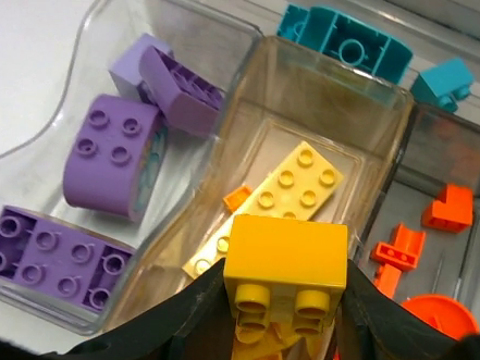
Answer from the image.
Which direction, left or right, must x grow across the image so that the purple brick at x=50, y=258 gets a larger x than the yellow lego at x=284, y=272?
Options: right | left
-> left
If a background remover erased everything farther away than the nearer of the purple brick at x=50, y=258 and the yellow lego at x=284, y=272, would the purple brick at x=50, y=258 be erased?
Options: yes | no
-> yes
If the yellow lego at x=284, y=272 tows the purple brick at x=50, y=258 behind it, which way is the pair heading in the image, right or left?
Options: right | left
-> right
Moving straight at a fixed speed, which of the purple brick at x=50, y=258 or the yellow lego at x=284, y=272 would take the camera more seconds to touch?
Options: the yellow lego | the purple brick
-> the purple brick
